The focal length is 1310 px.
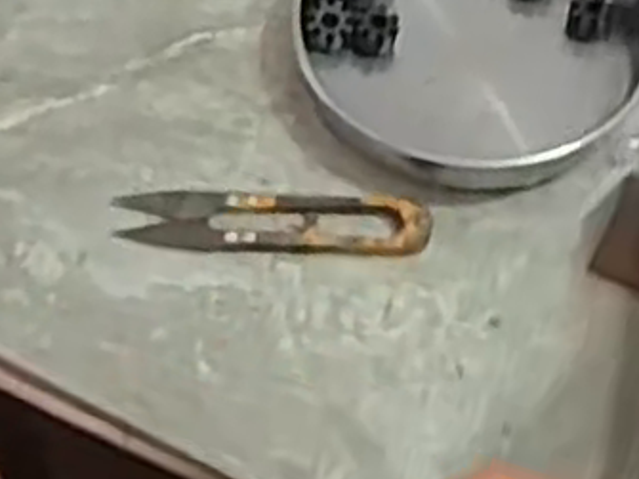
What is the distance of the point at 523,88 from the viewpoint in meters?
0.563

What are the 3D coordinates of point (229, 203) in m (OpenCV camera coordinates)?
(-0.035, -0.014, 0.514)

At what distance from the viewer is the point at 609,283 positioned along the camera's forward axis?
0.508 meters

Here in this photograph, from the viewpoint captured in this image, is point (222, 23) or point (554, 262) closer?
point (554, 262)

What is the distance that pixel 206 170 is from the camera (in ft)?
1.710

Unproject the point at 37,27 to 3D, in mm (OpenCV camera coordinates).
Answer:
(-122, -92, 561)

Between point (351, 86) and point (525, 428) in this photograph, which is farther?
point (351, 86)

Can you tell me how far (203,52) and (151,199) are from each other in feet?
0.254

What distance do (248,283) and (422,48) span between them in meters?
0.141

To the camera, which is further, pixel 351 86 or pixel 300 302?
pixel 351 86

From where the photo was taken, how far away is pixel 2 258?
0.502m

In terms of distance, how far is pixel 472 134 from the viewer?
55.2 cm

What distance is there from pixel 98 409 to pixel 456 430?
5.11 inches

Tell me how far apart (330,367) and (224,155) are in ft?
0.327

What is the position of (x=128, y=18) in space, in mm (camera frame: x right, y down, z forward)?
(-82, -96, 563)

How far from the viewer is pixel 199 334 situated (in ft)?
1.602

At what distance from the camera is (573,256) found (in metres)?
0.510

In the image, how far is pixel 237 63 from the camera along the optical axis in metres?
0.554

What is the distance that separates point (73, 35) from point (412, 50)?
146 mm

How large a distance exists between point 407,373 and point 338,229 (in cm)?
6.3

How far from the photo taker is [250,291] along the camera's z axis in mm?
498
